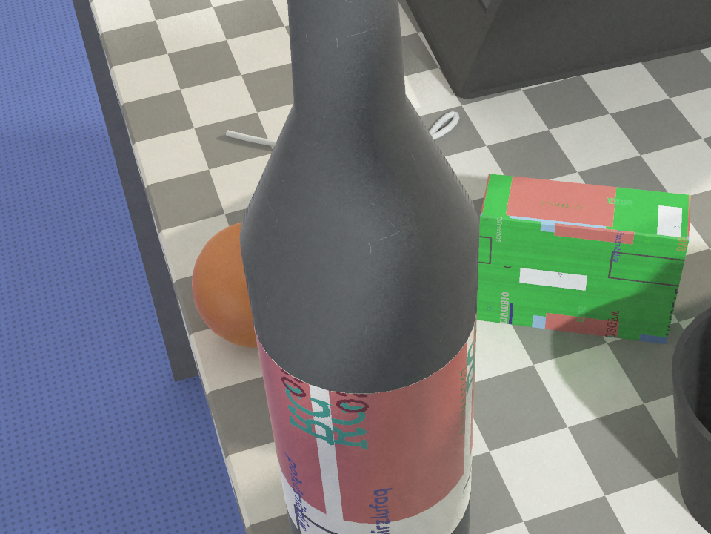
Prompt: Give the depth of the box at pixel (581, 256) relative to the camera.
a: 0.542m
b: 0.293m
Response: a

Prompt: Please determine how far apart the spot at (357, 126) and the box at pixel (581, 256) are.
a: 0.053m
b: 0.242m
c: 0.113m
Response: b

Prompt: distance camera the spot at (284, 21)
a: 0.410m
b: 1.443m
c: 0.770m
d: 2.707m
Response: c

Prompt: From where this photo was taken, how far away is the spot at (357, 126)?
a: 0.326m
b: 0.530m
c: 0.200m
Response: a

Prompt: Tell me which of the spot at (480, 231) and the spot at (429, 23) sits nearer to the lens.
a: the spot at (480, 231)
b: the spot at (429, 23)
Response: a

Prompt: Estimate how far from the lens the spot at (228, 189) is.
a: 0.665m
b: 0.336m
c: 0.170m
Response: a

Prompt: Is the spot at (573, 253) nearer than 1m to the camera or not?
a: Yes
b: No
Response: a

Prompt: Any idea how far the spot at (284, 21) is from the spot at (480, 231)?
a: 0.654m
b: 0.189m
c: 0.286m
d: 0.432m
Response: c

